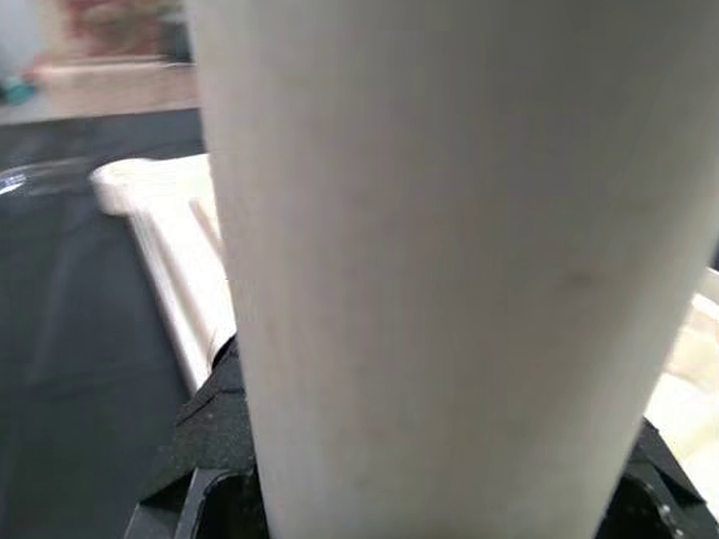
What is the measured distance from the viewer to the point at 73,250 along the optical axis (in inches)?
15.71

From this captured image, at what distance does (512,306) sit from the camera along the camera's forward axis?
0.164 feet

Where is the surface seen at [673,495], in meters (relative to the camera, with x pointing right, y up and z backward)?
(0.038, -0.027, -0.066)

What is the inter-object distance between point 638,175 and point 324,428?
4.1 centimetres

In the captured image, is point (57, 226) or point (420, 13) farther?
point (57, 226)

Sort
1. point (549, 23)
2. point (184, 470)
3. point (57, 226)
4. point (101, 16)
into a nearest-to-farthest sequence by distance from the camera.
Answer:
point (549, 23), point (184, 470), point (57, 226), point (101, 16)

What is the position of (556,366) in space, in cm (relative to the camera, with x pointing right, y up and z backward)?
(2.0, -1.0, -5.4)

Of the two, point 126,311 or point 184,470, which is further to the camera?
point 126,311

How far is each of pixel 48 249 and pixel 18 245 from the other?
2.8 centimetres

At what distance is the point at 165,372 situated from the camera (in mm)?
298

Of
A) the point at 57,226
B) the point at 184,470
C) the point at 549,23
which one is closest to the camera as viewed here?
the point at 549,23

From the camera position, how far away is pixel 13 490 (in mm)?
237

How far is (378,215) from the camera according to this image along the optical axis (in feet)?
0.156

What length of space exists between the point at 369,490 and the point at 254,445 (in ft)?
0.049

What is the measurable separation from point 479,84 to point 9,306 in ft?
1.277

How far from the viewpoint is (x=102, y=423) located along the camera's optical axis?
0.268 m

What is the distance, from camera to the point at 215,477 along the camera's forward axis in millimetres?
62

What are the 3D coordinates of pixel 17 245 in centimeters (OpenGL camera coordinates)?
(-26.9, 1.9, -40.6)

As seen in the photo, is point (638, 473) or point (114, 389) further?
point (114, 389)

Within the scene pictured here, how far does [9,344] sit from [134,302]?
7.4 cm

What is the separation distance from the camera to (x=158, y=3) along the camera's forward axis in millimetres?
902

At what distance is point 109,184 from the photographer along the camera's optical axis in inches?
17.26

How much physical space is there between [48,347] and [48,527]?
12.2cm
